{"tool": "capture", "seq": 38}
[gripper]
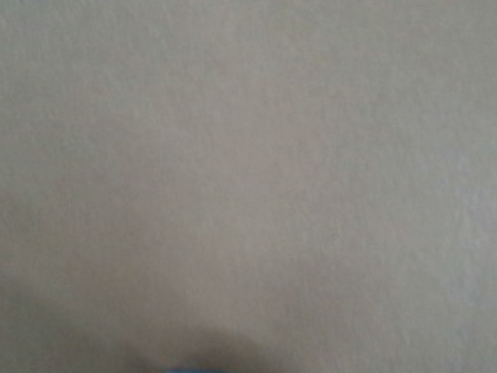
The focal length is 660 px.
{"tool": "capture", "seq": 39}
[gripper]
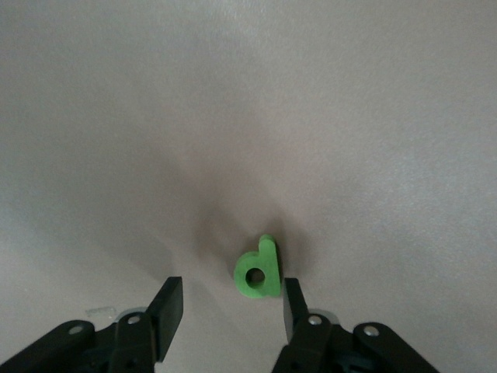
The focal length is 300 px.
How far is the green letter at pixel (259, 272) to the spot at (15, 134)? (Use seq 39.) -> The Euclidean distance from the green letter at pixel (259, 272) to the spot at (15, 134) measures 152 mm.
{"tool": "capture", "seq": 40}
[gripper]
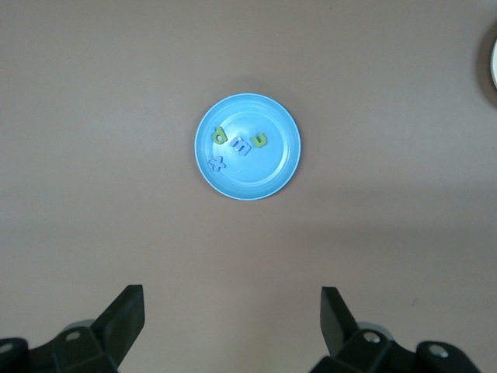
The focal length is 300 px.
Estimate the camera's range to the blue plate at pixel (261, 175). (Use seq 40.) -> From the look of it, the blue plate at pixel (261, 175) is 591 mm from the camera.
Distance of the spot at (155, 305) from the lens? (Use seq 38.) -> Relative to the camera, the spot at (155, 305) sits at a depth of 149 mm.
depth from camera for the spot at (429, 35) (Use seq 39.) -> The photo places the spot at (429, 35) at a depth of 133 mm.
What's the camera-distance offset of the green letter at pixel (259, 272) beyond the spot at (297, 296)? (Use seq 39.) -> Behind the spot at (297, 296), at a greater camera distance, sits the green letter at pixel (259, 272), by 24 mm.
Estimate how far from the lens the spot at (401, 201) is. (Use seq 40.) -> From where the picture was taken, the spot at (401, 201) is about 595 mm away.
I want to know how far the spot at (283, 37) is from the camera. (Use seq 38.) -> The distance from the camera to the spot at (283, 37) is 146 mm.
